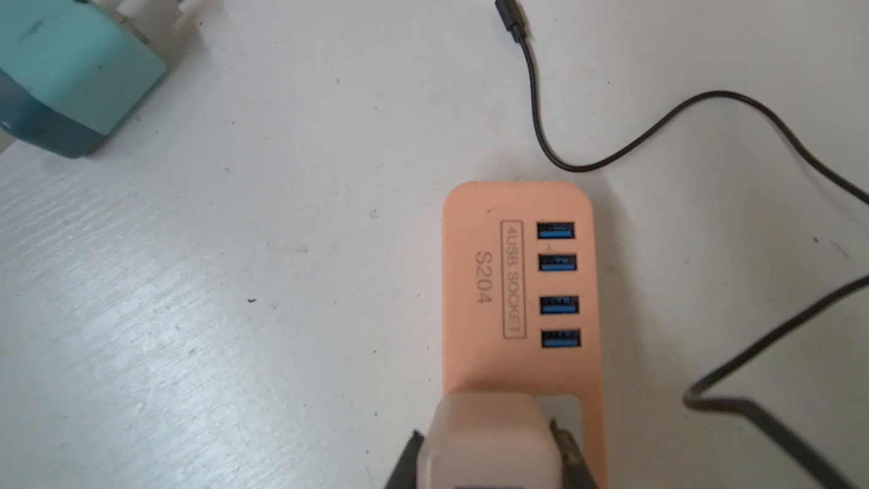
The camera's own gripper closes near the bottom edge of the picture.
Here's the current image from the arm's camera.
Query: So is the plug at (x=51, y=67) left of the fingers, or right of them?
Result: left
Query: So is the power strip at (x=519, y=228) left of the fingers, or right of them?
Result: right
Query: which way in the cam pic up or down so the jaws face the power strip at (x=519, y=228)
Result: up
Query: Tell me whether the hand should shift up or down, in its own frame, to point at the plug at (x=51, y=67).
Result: up
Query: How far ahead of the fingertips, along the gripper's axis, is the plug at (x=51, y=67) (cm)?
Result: 7.2 centimeters
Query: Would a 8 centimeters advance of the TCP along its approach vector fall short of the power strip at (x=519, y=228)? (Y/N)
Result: N
